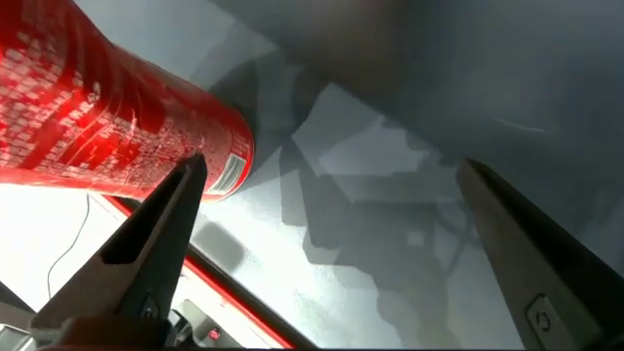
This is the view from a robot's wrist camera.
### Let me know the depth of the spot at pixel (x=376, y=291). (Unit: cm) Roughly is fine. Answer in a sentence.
The depth of the spot at pixel (x=376, y=291) is 21cm.

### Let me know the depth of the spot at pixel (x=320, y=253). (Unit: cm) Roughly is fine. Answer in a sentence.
The depth of the spot at pixel (x=320, y=253) is 22cm.

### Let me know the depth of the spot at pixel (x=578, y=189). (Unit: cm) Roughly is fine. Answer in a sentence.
The depth of the spot at pixel (x=578, y=189) is 20cm.

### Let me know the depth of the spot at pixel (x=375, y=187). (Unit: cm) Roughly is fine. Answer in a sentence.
The depth of the spot at pixel (x=375, y=187) is 22cm.

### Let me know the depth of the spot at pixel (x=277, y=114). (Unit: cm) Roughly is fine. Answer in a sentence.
The depth of the spot at pixel (x=277, y=114) is 23cm.

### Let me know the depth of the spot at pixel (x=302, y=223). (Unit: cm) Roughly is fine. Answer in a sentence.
The depth of the spot at pixel (x=302, y=223) is 22cm.

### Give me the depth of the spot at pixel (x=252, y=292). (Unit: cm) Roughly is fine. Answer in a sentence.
From where the picture was taken, the spot at pixel (x=252, y=292) is about 22cm away.

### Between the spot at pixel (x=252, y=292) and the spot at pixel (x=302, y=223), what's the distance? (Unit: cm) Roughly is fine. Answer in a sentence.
Between the spot at pixel (x=252, y=292) and the spot at pixel (x=302, y=223), the distance is 6cm.

